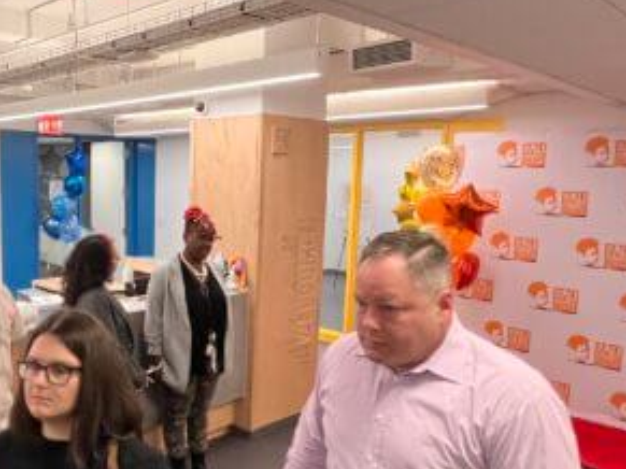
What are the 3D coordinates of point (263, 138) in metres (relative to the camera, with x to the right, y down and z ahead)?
(-0.40, -0.66, 4.24)

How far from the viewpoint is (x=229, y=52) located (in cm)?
540

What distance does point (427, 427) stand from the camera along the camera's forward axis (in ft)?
4.73

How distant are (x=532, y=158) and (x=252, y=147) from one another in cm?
226

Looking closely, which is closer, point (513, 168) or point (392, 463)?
point (392, 463)

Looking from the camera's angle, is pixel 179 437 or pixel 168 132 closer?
pixel 179 437

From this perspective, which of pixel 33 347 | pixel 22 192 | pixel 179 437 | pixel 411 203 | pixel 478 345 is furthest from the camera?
pixel 22 192

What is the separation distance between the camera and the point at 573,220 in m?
5.01

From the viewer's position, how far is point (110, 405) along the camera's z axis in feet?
4.14

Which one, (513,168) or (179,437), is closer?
(179,437)

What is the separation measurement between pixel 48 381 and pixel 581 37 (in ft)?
8.00

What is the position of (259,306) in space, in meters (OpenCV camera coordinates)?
(-0.44, 0.54, 4.36)

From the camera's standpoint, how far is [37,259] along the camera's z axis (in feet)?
28.4

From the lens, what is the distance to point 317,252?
16.2ft

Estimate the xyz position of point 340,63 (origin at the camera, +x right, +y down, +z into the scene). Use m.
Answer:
(0.14, -1.24, 4.57)

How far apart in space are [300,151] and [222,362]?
1.78 meters

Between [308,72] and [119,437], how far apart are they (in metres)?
2.84

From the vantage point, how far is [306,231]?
4.78 metres

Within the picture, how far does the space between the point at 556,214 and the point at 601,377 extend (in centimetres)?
124

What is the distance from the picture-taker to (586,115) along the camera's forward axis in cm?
493

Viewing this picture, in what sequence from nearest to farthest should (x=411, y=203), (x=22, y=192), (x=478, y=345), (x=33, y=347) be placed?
(x=33, y=347), (x=478, y=345), (x=411, y=203), (x=22, y=192)

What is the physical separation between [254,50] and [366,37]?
3.18 feet

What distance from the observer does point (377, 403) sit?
1.53 meters
